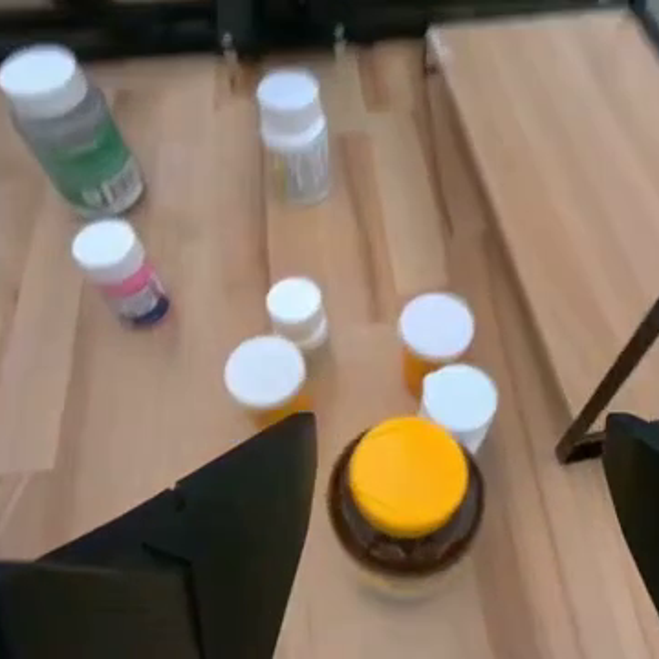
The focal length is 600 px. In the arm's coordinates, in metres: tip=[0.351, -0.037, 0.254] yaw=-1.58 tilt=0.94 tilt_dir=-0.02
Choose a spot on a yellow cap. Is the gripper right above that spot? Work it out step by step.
Yellow cap: at (409, 465)
Going straight down, the gripper lands at: (421, 627)
Gap right in the image ≈ -0.009 m
Gap up in the image ≈ 0.042 m
Image right, in the arm's axes = (cos(yaw), sin(yaw)) = (cos(-1.58), sin(-1.58)) = (-0.009, -1.000)
Image up, in the arm's axes = (-sin(yaw), cos(yaw)) = (1.000, -0.009)
Move = gap right · image right + gap up · image up = -0.009 · (-0.009, -1.000) + 0.042 · (1.000, -0.009) = (0.042, 0.009) m
Goal = tip + move = (0.351, -0.037) + (0.042, 0.009) = (0.393, -0.028) m
Distance to move = √(0.042² + 0.009²) = 0.043 m
Lined up (within 0.02 m)? 0.043 ≥ 0.02, so no
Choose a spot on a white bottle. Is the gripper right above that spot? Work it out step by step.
White bottle: at (295, 138)
Going straight down, the gripper lands at: (421, 627)
Gap right in the image ≈ -0.094 m
Gap up in the image ≈ 0.311 m
Image right, in the arm's axes = (cos(yaw), sin(yaw)) = (cos(-1.58), sin(-1.58)) = (-0.009, -1.000)
Image up, in the arm's axes = (-sin(yaw), cos(yaw)) = (1.000, -0.009)
Move = gap right · image right + gap up · image up = -0.094 · (-0.009, -1.000) + 0.311 · (1.000, -0.009) = (0.312, 0.091) m
Goal = tip + move = (0.351, -0.037) + (0.312, 0.091) = (0.663, 0.054) m
Distance to move = √(0.312² + 0.091²) = 0.325 m
Lined up (within 0.02 m)? 0.325 ≥ 0.02, so no
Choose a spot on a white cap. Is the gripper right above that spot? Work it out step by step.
White cap: at (39, 75)
Going straight down, the gripper lands at: (421, 627)
Gap right in the image ≈ -0.255 m
Gap up in the image ≈ 0.308 m
Image right, in the arm's axes = (cos(yaw), sin(yaw)) = (cos(-1.58), sin(-1.58)) = (-0.009, -1.000)
Image up, in the arm's axes = (-sin(yaw), cos(yaw)) = (1.000, -0.009)
Move = gap right · image right + gap up · image up = -0.255 · (-0.009, -1.000) + 0.308 · (1.000, -0.009) = (0.310, 0.252) m
Goal = tip + move = (0.351, -0.037) + (0.310, 0.252) = (0.661, 0.215) m
Distance to move = √(0.310² + 0.252²) = 0.400 m
Lined up (within 0.02 m)? 0.400 ≥ 0.02, so no
